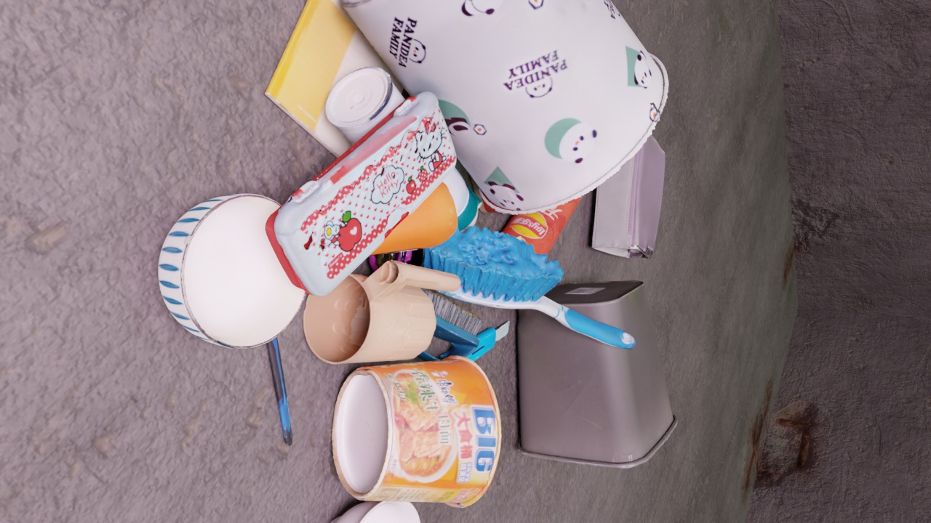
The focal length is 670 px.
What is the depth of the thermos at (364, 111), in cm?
67.7
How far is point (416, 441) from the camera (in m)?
0.592
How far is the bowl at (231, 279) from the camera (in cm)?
51.3
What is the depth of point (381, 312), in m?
0.592
